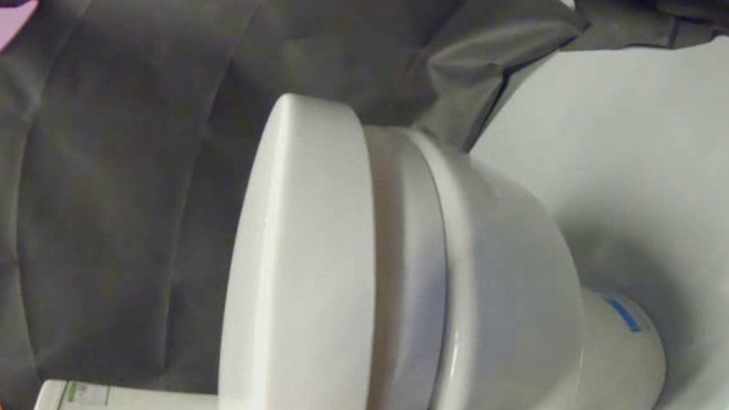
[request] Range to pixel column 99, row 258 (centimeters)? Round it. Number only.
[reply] 80
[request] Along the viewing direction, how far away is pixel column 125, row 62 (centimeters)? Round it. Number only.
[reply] 69
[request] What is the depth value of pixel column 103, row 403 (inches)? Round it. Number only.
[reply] 17
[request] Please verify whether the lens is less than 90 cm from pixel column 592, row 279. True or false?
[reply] True.
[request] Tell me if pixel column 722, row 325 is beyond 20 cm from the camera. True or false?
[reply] True.
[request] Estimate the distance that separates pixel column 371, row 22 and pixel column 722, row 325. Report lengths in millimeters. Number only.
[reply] 881
